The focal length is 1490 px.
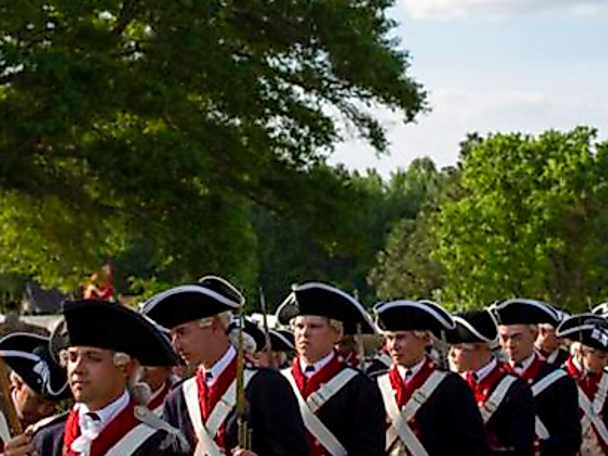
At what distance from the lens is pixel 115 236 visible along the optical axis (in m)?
32.2

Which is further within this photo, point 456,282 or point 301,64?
point 456,282

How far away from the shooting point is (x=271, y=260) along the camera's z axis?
72234 millimetres

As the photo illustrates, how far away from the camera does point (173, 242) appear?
90.0 ft

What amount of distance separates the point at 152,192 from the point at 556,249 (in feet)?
104

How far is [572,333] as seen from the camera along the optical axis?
10415mm

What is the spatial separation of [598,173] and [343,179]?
98.7 feet

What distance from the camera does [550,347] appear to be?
10344 mm

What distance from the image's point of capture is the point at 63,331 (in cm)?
605

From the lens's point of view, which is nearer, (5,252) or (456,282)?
(5,252)

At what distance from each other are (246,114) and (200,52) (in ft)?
5.15

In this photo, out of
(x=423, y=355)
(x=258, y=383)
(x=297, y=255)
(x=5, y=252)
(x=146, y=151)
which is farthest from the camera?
(x=297, y=255)

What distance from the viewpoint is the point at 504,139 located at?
60.1 metres

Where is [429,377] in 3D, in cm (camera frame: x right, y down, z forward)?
(69, 82, 817)

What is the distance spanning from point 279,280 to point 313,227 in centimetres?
3865

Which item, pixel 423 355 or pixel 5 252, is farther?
pixel 5 252

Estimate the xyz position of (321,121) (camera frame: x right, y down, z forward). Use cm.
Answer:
(33, -208, 2927)

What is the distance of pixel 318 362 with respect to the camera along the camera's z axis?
721 cm

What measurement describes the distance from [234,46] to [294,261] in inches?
1683

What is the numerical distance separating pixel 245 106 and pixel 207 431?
21.4 m

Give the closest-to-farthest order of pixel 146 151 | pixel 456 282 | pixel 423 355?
pixel 423 355 → pixel 146 151 → pixel 456 282

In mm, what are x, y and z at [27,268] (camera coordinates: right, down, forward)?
(-6572, 973, 35204)

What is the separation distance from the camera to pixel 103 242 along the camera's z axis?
31252 mm
